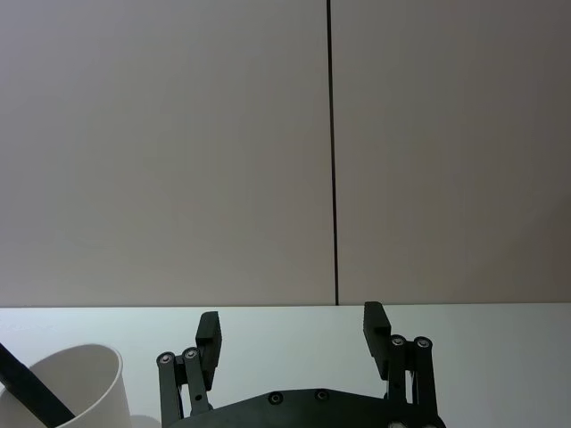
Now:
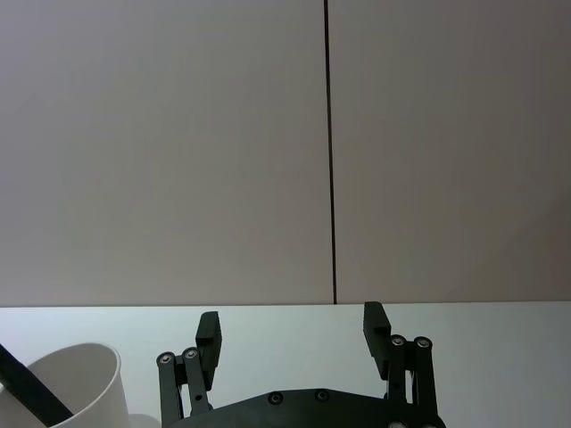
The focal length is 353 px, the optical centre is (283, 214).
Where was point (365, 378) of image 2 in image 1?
[365, 378]
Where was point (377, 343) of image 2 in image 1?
on the gripper
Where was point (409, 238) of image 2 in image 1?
[412, 239]
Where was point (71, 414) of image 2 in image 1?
[73, 415]
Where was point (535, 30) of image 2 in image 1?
[539, 31]
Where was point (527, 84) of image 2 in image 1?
[531, 85]
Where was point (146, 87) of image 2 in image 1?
[148, 88]
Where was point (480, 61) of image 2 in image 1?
[483, 61]
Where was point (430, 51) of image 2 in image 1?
[433, 51]
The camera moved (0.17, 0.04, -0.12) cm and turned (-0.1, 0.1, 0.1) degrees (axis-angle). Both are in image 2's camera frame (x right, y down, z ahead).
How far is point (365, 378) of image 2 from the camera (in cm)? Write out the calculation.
In image 1: (365, 378)
Lens distortion: small
Without the rotation = (365, 378) rotated by (0.1, -0.1, -0.1) degrees = (365, 377)
Shift in y = 377 − 378 = -1 px, too small to triangulate
Depth by eye ≈ 39.2 cm
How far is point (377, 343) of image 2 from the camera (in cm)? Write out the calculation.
In image 1: it moves with the camera, so can't triangulate
Depth by eye ≈ 15.5 cm
